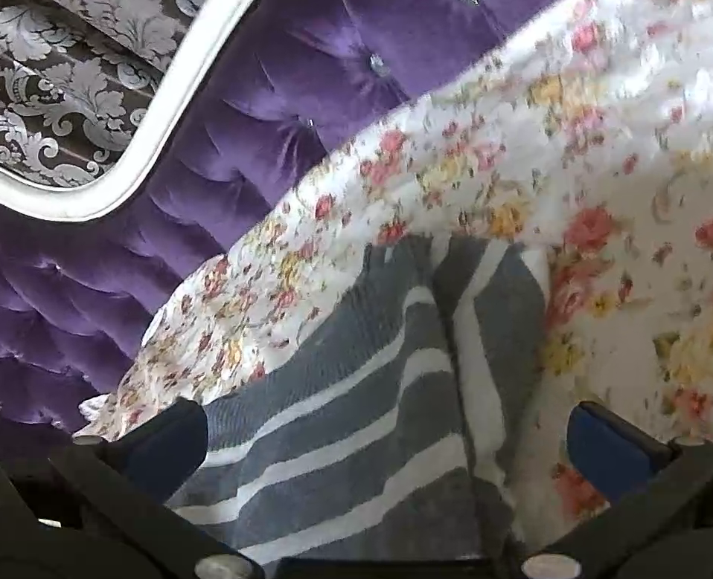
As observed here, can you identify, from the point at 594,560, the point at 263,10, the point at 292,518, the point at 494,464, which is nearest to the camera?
the point at 594,560

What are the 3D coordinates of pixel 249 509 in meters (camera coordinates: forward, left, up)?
(0.248, 0.052, -0.104)

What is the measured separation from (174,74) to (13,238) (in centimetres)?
38.3

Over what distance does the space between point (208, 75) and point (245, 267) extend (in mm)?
183

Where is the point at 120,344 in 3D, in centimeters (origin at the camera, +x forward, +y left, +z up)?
(73.7, 33.4, -7.8)

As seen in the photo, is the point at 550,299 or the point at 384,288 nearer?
the point at 550,299

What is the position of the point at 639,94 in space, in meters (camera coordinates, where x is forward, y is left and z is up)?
(0.224, -0.130, 0.091)

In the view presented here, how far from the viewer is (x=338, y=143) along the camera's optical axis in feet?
1.50

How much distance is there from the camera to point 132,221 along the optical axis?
24.54 inches

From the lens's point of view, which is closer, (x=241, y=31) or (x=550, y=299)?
(x=550, y=299)

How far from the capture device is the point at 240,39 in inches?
16.92

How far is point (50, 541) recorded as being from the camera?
5.7cm

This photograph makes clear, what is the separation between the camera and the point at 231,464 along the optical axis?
0.949ft

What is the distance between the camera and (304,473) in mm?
237

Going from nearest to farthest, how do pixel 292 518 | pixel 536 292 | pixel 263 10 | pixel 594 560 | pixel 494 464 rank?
pixel 594 560 → pixel 494 464 → pixel 536 292 → pixel 292 518 → pixel 263 10

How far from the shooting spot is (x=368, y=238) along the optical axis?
14.16 inches

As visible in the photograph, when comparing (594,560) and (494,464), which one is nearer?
(594,560)

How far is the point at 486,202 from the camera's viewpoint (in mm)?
277

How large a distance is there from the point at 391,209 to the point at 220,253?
0.30 metres

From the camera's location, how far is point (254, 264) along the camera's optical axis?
0.50 metres

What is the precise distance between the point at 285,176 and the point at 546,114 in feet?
0.91

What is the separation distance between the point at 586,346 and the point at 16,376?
2.796 ft
